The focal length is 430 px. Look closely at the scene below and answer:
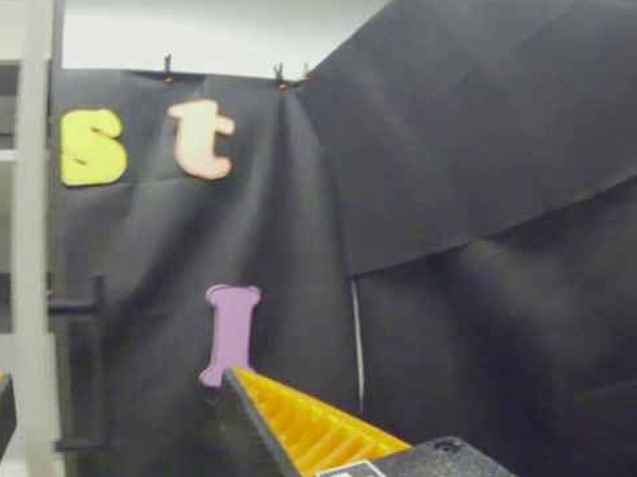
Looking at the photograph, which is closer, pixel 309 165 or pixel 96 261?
pixel 96 261

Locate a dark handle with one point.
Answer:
[99,372]

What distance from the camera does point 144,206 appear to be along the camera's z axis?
0.989 metres

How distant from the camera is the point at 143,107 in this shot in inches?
42.70

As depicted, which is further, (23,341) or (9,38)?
(9,38)

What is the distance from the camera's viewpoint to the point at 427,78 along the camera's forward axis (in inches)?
38.31

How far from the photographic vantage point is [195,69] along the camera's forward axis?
4.112ft

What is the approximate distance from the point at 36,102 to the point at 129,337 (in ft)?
2.770

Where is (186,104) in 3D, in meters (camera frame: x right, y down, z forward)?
(-0.366, -0.448, 1.146)

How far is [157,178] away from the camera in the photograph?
1.031 meters

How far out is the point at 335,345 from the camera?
1.124 meters

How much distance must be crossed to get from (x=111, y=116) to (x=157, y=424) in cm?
94.0

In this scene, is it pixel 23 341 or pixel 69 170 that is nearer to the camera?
pixel 23 341

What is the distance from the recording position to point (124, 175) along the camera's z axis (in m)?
0.991

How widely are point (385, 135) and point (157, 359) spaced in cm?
84.8

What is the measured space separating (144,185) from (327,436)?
103.0 centimetres

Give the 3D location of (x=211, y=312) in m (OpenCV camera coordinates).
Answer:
(-0.254, 0.209, 1.007)

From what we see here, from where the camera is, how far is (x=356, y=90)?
116.0 cm
